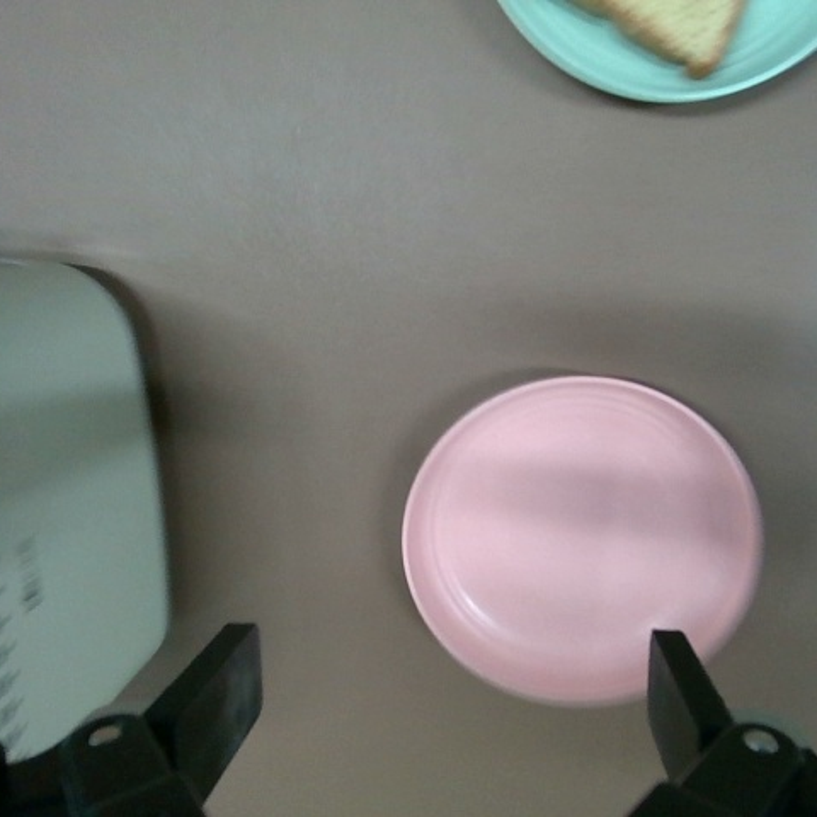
- depth of the pale pink plate located at (584,518): 39 cm
- fingertip-to-pale pink plate located at (584,518) lateral offset: right 6 cm
- wrist-cam TCP alignment to the light blue plate located at (782,33): right 15 cm, then up 23 cm
